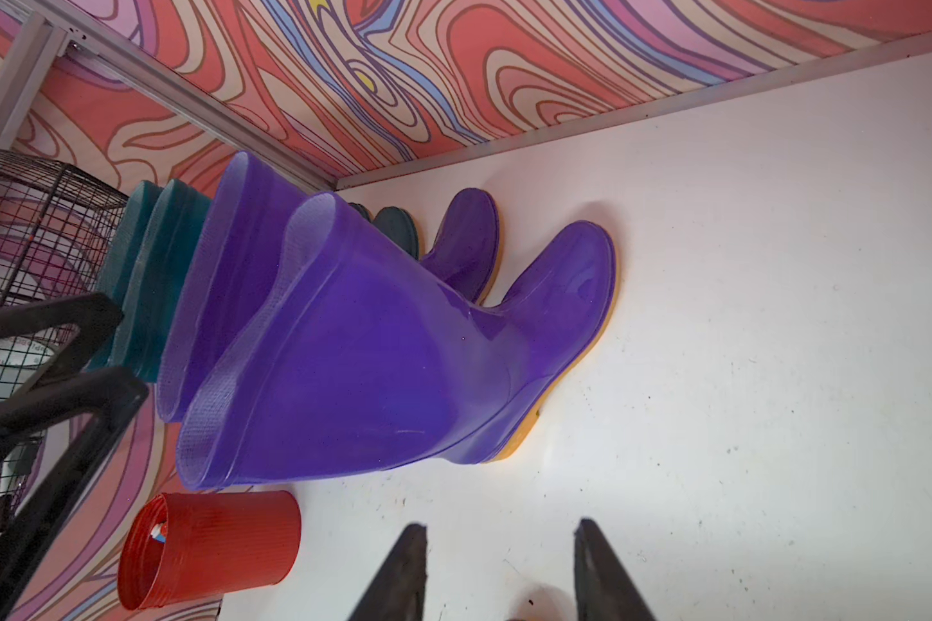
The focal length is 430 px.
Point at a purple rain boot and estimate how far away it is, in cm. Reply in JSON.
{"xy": [371, 373], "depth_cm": 26.6}
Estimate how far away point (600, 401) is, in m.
0.396
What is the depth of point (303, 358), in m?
0.231
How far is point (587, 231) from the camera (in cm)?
42.3
